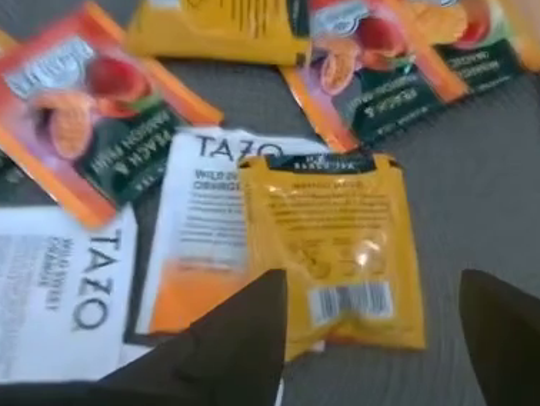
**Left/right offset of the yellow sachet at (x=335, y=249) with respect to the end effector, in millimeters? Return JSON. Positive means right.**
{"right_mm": -11}

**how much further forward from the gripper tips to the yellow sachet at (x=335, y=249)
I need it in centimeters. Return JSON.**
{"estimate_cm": 5.1}

